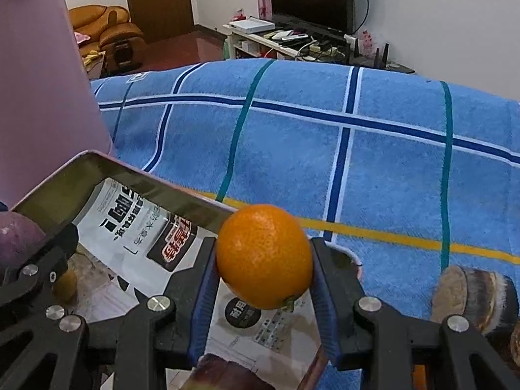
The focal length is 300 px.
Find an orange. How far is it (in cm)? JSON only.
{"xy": [264, 250], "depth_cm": 9.7}
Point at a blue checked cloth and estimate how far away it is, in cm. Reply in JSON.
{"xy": [417, 174], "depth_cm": 18.9}
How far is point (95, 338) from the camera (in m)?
0.063
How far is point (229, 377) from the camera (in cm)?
9.2
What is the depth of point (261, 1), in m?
2.089
